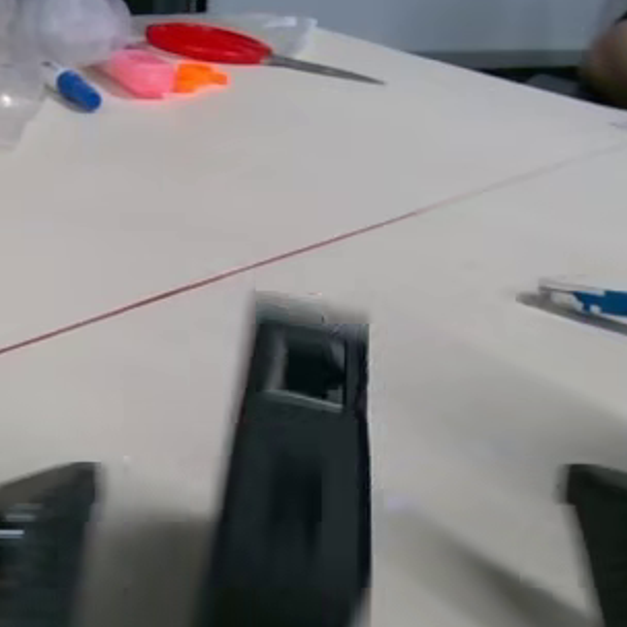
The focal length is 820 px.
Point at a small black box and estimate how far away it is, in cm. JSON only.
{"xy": [281, 526], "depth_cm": 8.1}
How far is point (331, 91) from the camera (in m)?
0.530
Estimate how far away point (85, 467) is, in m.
0.106
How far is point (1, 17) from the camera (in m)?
0.412
